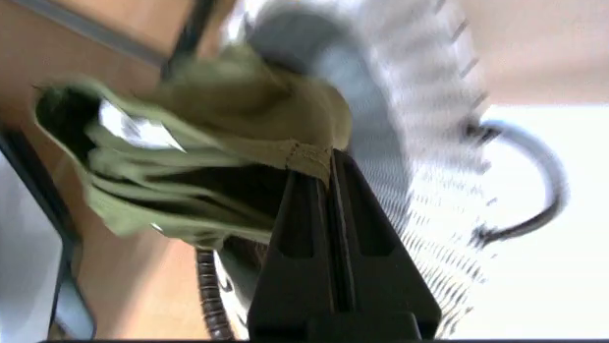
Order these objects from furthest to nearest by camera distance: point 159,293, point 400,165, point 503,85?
point 159,293 > point 400,165 > point 503,85

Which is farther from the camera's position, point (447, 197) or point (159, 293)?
point (159, 293)

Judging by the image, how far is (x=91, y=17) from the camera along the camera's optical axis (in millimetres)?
500

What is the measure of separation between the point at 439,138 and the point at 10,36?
645 millimetres

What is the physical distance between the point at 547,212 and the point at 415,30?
9.75 inches

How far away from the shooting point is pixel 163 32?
54.1 cm

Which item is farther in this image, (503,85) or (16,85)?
(16,85)

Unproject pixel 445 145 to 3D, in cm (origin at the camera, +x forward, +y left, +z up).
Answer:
(41.1, -18.1, 3.2)

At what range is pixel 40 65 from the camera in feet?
1.636

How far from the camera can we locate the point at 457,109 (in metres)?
0.381

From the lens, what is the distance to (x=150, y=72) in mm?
559

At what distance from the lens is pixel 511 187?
0.368m

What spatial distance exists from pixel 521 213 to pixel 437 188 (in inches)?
3.93

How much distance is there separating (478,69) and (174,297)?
693mm

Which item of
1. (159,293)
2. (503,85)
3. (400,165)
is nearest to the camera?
(503,85)

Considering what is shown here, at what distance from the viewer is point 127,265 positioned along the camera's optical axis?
622 mm

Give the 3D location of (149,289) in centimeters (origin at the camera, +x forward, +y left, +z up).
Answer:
(65.5, 32.1, -24.6)

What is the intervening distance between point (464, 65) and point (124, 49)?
20.52 inches

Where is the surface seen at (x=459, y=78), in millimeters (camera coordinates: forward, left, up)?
(362, -175, 105)

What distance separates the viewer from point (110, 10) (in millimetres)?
507

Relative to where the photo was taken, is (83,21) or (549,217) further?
(83,21)

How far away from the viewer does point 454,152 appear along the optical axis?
0.403 meters

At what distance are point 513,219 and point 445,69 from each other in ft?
0.627
